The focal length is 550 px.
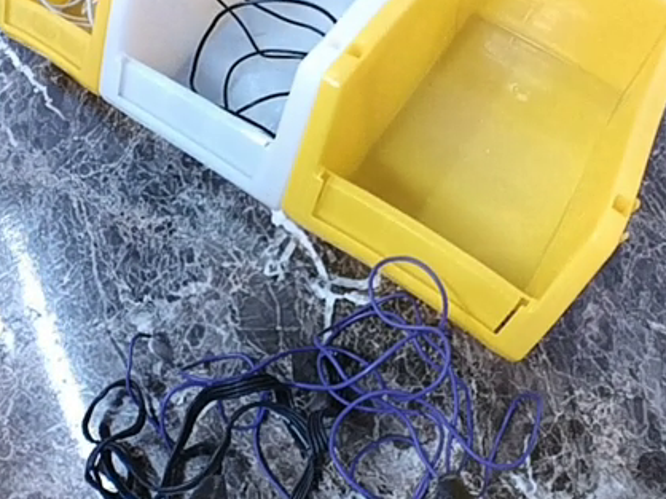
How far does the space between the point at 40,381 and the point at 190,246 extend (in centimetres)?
10.6

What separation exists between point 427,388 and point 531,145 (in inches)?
5.19

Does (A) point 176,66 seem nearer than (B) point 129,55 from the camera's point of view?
No

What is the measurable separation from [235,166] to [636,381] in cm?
21.2

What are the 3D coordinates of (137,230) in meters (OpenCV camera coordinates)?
(-0.099, -0.009, 0.266)

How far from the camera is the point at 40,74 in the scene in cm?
30.5

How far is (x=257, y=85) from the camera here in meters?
0.286

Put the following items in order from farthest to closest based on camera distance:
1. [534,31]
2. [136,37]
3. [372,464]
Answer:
[534,31] > [136,37] > [372,464]

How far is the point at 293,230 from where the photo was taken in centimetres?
26.1

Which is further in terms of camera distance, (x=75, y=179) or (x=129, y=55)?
(x=75, y=179)

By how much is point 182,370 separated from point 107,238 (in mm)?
81

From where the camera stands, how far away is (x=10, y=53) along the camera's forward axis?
31.4 centimetres

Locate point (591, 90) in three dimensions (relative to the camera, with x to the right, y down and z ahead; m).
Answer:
(0.144, -0.087, 0.272)

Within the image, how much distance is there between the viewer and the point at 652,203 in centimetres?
25.4

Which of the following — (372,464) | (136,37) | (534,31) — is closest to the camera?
(372,464)

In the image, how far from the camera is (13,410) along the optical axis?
24.0 cm

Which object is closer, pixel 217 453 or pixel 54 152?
pixel 217 453

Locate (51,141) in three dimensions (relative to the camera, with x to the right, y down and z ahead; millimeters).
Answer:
(-165, -62, 287)

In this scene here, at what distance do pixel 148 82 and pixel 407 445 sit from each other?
8.05 inches

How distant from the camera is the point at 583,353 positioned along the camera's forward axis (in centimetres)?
23.4

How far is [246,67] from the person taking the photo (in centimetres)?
29.0

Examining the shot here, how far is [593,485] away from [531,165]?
0.520 feet

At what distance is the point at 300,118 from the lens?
208mm
